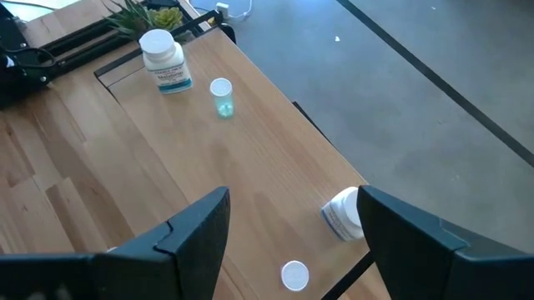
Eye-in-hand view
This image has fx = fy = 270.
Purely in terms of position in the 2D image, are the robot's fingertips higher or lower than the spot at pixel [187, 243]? Higher.
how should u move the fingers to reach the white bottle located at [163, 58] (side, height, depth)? 5.7 inches to the left, 1.7 inches up and 9.9 inches forward.
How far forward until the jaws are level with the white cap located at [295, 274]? Roughly 4.1 inches.
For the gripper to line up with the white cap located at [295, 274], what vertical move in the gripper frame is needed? 5.8 inches down.
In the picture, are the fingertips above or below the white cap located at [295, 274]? Above.
